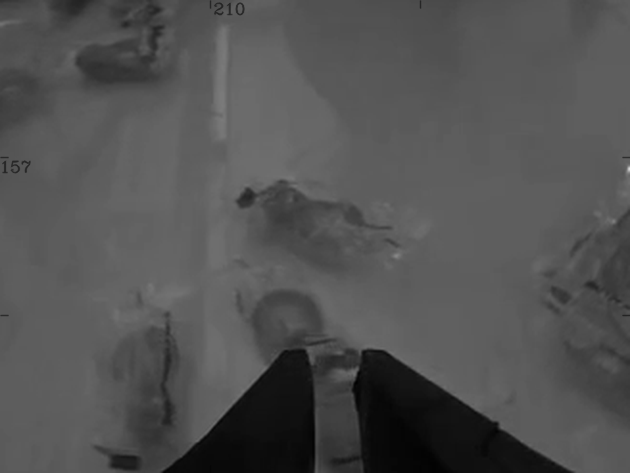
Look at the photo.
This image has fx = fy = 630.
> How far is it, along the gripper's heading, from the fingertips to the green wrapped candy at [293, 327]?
4.0 in
